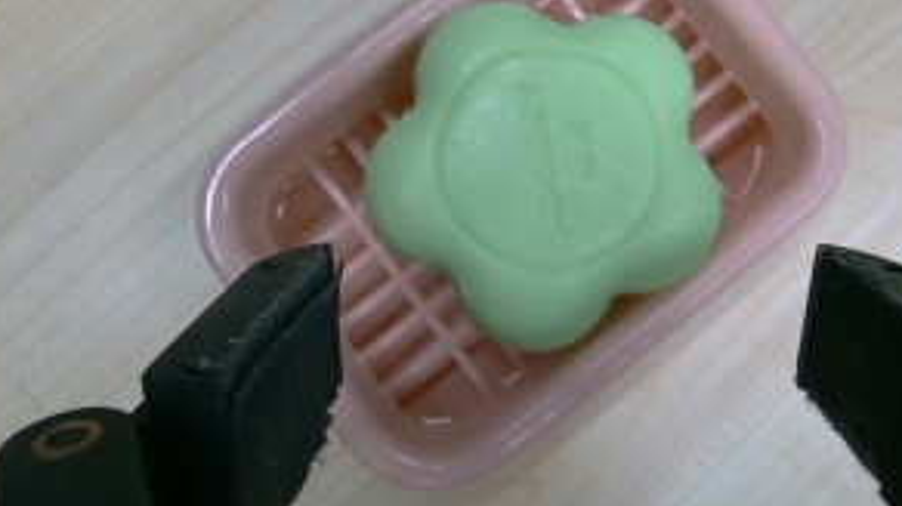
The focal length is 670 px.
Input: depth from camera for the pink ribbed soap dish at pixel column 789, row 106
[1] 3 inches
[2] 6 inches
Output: 2
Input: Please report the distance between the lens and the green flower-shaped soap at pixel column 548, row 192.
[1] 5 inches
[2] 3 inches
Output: 1
